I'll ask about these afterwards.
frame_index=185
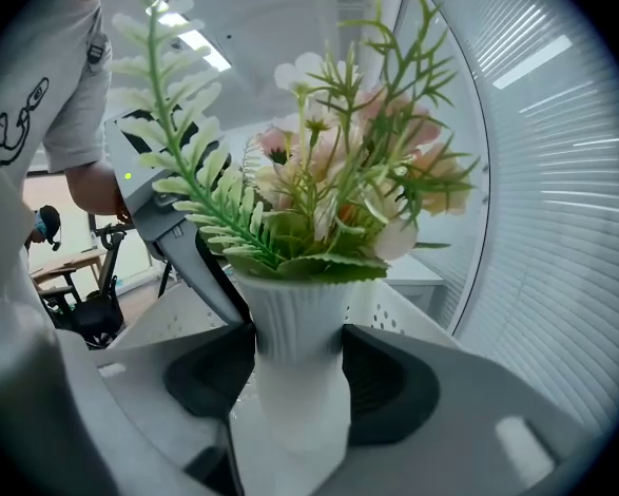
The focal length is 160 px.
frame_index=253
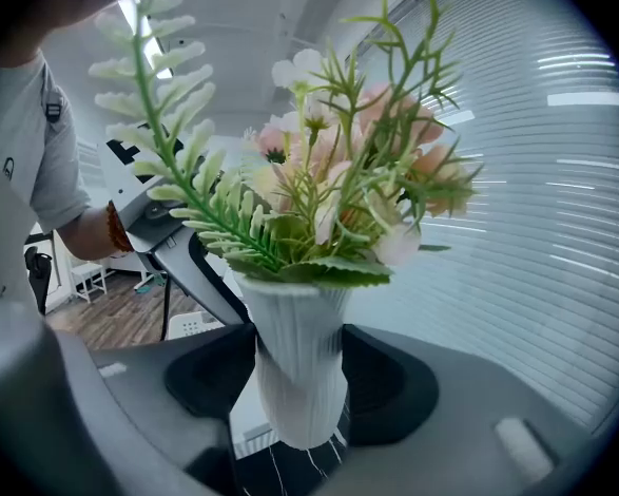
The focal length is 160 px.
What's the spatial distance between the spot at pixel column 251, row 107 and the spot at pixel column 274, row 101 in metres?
Roughly 0.44 metres
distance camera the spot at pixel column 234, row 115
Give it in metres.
Roughly 2.12 metres
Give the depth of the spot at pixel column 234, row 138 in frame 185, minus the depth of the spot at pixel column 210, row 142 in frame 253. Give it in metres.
0.33 metres
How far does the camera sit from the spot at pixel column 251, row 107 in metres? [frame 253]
Roughly 2.18 metres
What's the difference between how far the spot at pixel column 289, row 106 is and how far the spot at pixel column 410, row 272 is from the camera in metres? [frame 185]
Roughly 1.53 metres
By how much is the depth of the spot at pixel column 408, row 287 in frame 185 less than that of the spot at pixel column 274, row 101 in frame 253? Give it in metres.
1.71 metres
